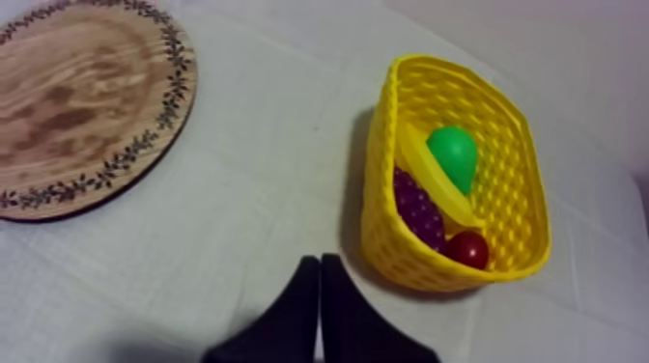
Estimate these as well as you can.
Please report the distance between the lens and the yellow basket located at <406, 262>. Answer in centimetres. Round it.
The camera is 27 cm from the yellow basket located at <406, 262>.
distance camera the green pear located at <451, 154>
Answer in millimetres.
I'd say 366 mm.
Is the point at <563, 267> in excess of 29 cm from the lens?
yes
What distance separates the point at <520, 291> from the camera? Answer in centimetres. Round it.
I'd estimate 38 cm.
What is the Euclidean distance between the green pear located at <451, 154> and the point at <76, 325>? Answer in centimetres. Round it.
Close to 37 cm.
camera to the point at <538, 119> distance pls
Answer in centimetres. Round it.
It's roughly 55 cm from the lens.
